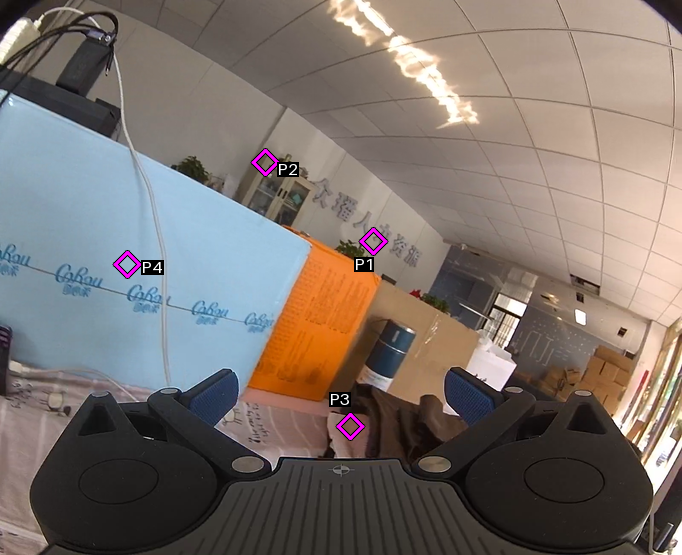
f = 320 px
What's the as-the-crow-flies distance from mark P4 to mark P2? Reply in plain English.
The distance is about 3.64 m.
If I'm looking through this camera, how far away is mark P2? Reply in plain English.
It's roughly 3.49 m from the lens.
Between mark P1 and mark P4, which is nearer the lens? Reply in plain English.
Closer: mark P4
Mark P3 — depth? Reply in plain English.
The camera is 0.44 m from mark P3.
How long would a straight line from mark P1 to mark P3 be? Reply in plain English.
My estimate is 4.90 m.
